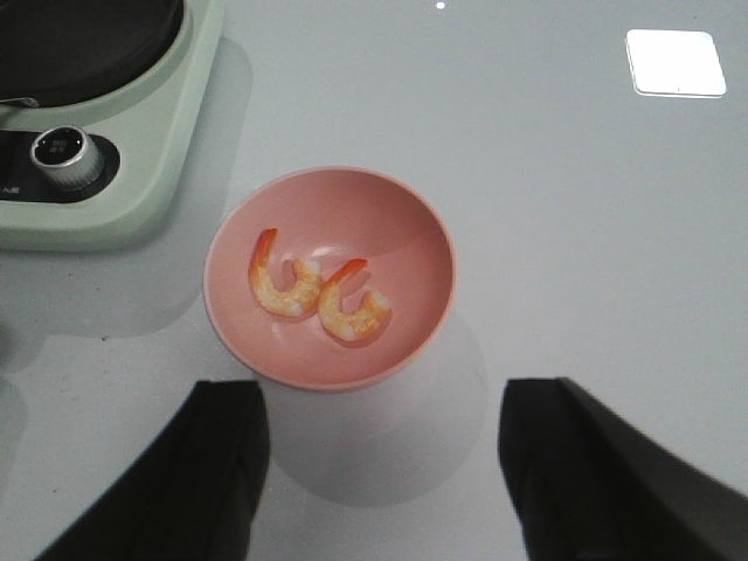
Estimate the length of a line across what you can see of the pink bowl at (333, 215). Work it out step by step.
True size ≈ 13.2 cm
Edge pixels: (206, 260), (451, 295)
Apparent size = √((451 - 206)² + (295 - 260)²) = 247 px
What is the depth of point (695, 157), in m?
0.411
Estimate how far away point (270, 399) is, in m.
0.335
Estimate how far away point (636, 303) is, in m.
0.357
